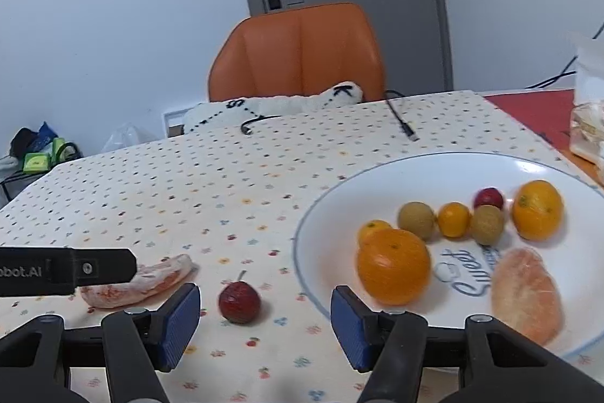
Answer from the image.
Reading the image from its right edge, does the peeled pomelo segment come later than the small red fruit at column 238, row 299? no
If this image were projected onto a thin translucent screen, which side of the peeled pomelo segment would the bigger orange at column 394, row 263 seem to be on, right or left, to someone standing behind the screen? right
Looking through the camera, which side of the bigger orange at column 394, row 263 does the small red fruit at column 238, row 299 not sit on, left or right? right
